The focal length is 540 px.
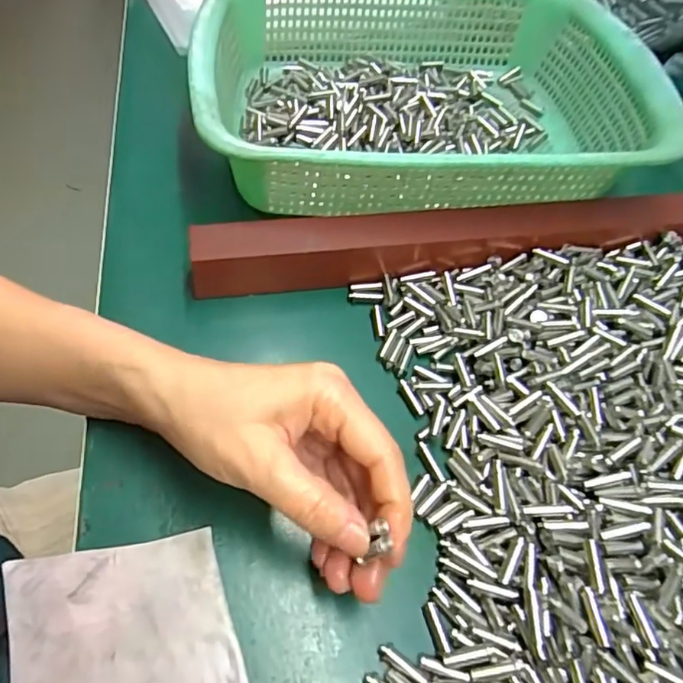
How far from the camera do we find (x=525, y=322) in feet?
1.061

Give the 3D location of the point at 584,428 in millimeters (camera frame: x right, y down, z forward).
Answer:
(120, 42, 293)

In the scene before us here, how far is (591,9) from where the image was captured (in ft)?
1.313

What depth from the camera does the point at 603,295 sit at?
0.347 meters

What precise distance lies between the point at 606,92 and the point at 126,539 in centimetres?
41.5

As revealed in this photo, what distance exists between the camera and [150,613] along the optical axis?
0.233 m

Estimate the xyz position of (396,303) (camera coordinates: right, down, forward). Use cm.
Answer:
(3.1, -2.4, 33.1)

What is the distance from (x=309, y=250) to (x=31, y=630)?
21.7 cm

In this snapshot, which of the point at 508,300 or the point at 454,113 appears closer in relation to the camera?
the point at 508,300

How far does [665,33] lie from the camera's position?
497 millimetres

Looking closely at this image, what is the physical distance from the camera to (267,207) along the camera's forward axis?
0.338 metres

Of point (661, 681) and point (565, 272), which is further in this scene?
point (565, 272)

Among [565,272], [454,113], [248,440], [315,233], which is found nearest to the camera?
[248,440]

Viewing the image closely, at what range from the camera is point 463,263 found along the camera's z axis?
0.349m

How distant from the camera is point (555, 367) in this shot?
31.6 centimetres

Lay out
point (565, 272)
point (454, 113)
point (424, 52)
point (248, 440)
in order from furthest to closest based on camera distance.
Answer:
point (424, 52) > point (454, 113) > point (565, 272) > point (248, 440)

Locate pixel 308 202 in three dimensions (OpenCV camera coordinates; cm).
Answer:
(-2.2, -8.7, 33.3)

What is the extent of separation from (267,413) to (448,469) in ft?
0.373

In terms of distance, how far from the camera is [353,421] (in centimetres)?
22.0

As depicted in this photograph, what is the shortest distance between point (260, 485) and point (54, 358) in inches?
4.40

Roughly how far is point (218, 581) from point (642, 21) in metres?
0.560

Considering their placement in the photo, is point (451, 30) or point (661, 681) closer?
point (661, 681)
